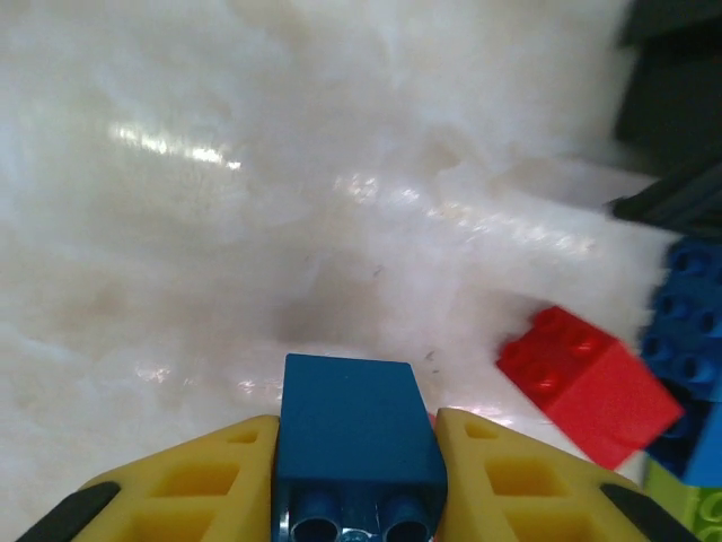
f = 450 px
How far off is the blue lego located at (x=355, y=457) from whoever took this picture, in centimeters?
7.7 cm
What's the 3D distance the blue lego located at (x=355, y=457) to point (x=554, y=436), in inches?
5.1 in
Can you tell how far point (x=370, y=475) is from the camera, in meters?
0.073 m
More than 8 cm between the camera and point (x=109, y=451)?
yes
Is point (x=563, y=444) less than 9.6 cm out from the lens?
no
